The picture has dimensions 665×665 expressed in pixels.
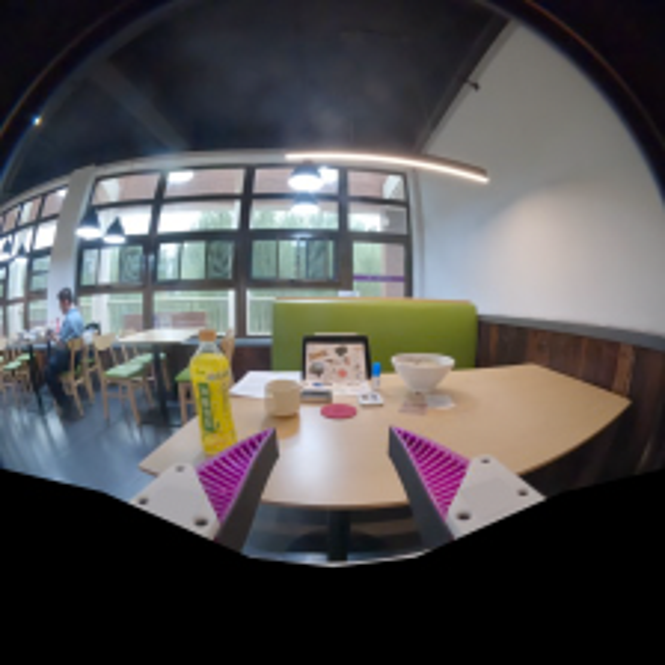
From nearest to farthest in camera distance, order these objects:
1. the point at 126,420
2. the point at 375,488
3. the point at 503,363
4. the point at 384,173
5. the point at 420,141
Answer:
the point at 375,488 < the point at 503,363 < the point at 126,420 < the point at 420,141 < the point at 384,173

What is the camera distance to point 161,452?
35.0 centimetres

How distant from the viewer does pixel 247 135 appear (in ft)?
8.014

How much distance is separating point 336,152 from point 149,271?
9.769 ft

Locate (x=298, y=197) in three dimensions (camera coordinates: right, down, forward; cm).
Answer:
(-39.3, -146.6, 256.4)

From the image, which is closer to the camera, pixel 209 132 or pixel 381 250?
pixel 209 132

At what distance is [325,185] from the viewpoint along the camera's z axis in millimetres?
3253

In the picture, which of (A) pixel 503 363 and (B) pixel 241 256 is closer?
(A) pixel 503 363

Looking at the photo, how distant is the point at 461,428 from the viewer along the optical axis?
0.489 m

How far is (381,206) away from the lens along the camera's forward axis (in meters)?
3.421

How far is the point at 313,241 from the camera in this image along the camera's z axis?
11.010 feet

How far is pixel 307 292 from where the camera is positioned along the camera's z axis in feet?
11.163

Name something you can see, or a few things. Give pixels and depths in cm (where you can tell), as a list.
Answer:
- small tan cup (286,399): 57.8 cm
- light wooden table (491,417): 52.5 cm
- white wall (580,209)
- tall yellow bottle (212,399): 37.5 cm
- white bowl (423,375): 69.4 cm
- person (66,328)

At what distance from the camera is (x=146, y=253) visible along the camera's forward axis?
2.705 metres

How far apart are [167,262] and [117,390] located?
1.817 m

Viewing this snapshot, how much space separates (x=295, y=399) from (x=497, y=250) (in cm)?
183.2

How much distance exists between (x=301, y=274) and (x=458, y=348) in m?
2.375

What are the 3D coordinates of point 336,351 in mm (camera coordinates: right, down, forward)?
(10, 76, 957)
